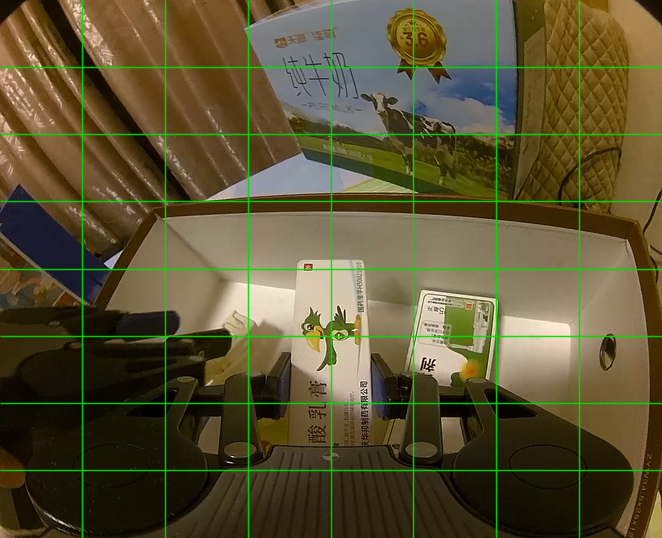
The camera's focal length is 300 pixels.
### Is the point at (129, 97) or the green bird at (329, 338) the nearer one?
the green bird at (329, 338)

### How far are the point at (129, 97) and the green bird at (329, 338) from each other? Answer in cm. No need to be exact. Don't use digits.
one hundred thirty-three centimetres

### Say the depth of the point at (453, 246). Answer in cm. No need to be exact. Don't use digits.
sixteen centimetres

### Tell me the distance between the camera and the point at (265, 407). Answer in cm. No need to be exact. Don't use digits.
ten centimetres

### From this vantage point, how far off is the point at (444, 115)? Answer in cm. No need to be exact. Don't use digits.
twenty centimetres

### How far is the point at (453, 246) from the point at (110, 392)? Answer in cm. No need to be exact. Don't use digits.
eighteen centimetres

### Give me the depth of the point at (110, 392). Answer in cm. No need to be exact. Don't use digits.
nine centimetres

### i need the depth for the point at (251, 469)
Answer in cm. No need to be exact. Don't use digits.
five centimetres

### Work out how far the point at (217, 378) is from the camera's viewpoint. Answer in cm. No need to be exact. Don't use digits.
twenty-three centimetres

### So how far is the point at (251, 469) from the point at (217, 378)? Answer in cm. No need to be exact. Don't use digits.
nineteen centimetres

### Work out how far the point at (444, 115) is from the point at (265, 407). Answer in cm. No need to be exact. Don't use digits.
twenty-three centimetres

